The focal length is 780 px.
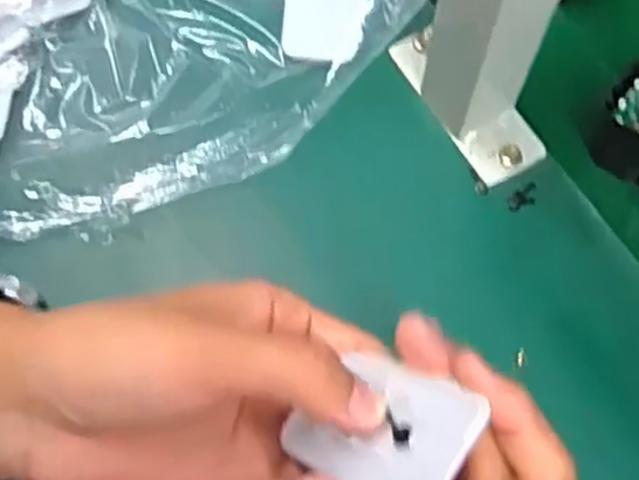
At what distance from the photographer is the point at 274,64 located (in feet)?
1.402

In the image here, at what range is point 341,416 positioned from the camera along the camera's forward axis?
24.1cm

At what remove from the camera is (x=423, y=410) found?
0.790 ft

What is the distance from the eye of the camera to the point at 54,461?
26.4 cm

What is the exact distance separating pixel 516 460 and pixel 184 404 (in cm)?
10.4

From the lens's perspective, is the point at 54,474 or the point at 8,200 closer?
the point at 54,474

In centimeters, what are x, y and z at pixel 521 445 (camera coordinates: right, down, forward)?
(6.1, 6.2, 23.5)

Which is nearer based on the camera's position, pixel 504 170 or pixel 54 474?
pixel 54 474

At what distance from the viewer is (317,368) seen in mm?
241

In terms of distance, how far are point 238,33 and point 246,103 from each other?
0.052 metres

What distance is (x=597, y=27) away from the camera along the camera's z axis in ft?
1.476

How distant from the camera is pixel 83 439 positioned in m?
0.264

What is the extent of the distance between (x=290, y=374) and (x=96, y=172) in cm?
20.8

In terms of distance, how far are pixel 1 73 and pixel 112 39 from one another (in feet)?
0.204

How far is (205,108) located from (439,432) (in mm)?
239

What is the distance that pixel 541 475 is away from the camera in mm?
234

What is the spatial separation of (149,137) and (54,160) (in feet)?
0.163

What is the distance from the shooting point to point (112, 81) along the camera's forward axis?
42.6 cm

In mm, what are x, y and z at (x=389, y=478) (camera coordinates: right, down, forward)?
(21, 70, 232)

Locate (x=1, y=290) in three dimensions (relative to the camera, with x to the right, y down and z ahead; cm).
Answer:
(-11.8, 1.8, 29.2)
